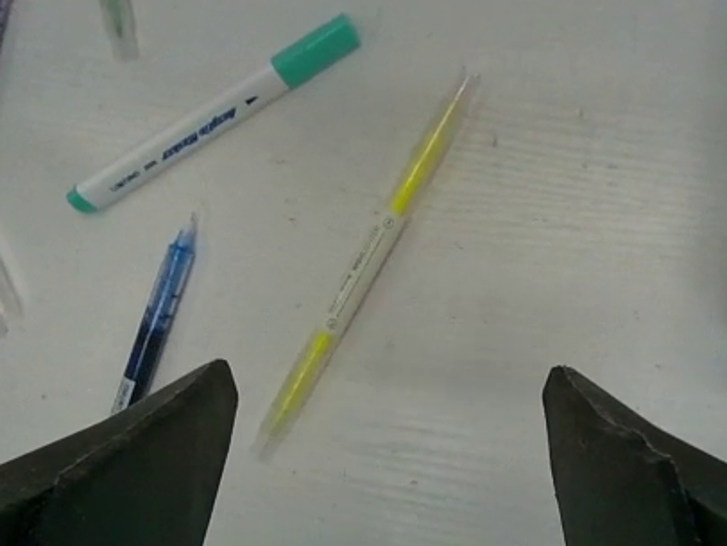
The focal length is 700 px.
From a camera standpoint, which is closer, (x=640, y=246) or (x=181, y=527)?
(x=181, y=527)

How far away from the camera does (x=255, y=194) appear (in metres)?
0.262

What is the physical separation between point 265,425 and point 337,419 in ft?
0.090

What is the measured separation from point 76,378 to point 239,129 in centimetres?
11.5

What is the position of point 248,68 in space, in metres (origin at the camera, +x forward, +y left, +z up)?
(0.263, 0.042, 0.074)

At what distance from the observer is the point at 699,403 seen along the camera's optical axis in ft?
0.743

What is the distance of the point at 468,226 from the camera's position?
9.62 inches

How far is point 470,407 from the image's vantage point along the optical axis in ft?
0.801

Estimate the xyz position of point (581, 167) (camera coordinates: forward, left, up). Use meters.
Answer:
(0.236, -0.074, 0.036)

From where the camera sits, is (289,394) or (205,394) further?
(289,394)

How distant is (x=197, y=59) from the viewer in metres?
0.267

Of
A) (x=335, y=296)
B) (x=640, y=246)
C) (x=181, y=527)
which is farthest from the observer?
(x=335, y=296)

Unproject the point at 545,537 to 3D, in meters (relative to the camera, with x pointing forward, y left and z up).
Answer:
(0.238, -0.064, -0.093)

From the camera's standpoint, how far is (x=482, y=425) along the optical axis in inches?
9.57

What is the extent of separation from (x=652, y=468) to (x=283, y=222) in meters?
0.190

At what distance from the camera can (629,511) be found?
0.294 feet

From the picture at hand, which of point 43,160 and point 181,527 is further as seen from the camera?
point 43,160

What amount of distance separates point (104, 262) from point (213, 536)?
0.112 meters

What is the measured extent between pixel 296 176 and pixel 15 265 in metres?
0.119

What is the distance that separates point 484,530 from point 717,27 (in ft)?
0.620

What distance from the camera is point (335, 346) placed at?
10.01 inches

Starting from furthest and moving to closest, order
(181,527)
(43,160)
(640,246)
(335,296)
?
(43,160) → (335,296) → (640,246) → (181,527)

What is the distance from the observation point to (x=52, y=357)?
281 millimetres
